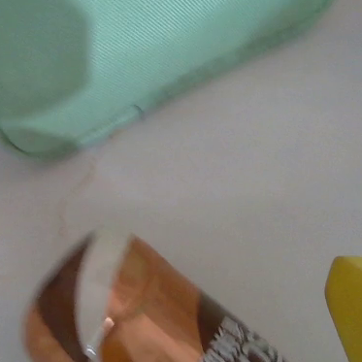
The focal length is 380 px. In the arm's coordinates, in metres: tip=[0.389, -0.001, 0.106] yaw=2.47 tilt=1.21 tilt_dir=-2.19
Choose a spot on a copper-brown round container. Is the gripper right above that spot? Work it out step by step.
Copper-brown round container: pixel (136, 307)
Going straight down, the gripper lands at: (148, 319)
Offset right in the image ≈ -0.003 m
Offset up in the image ≈ 0.004 m
Image right, in the arm's axes = (cos(yaw), sin(yaw)) = (cos(2.47), sin(2.47)) = (-0.783, 0.622)
Image up, in the arm's axes = (-sin(yaw), cos(yaw)) = (-0.622, -0.783)
Move = offset right × image right + offset up × image up = -0.003 × (-0.783, 0.622) + 0.004 × (-0.622, -0.783) = (0.000, -0.005) m
New position = tip + move = (0.389, -0.001) + (0.000, -0.005) = (0.389, -0.006) m
Length of the move = √(0.000² + (-0.005)²) = 0.005 m
Lined up (within 0.02 m)? 0.005 < 0.02, so yes
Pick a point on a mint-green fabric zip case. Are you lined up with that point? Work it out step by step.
Mint-green fabric zip case: pixel (108, 11)
Going straight down, the gripper lands at: (148, 319)
Offset right in the image ≈ -0.011 m
Offset up in the image ≈ 0.132 m
Image right, in the arm's axes = (cos(yaw), sin(yaw)) = (cos(2.47), sin(2.47)) = (-0.783, 0.622)
Image up, in the arm's axes = (-sin(yaw), cos(yaw)) = (-0.622, -0.783)
Move = offset right × image right + offset up × image up = -0.011 × (-0.783, 0.622) + 0.132 × (-0.622, -0.783) = (-0.073, -0.110) m
New position = tip + move = (0.389, -0.001) + (-0.073, -0.110) = (0.316, -0.111) m
Length of the move = √((-0.073)² + (-0.110)²) = 0.132 m
Lined up (within 0.02 m)? 0.132 ≥ 0.02, so no
